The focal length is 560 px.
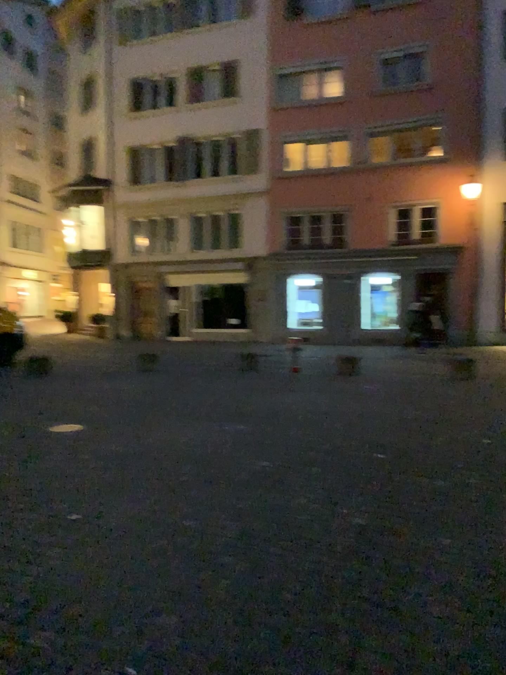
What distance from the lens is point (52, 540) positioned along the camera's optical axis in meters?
3.09

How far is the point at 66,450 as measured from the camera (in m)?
4.84

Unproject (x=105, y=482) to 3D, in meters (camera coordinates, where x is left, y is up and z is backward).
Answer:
(1.06, -1.10, -4.03)

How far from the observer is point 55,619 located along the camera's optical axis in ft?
7.63

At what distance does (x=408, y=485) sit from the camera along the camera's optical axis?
12.7ft

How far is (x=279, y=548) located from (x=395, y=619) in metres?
0.80

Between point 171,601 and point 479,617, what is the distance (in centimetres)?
130

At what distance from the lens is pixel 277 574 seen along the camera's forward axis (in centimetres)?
268

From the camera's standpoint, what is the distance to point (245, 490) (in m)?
3.84

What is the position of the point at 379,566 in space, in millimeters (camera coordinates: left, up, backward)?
(-626, -1161, -2738)

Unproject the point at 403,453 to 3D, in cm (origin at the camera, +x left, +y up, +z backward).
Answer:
(-124, -101, -457)

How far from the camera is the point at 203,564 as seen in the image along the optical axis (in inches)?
110

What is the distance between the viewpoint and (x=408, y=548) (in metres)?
2.92

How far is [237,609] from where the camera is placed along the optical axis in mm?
2391
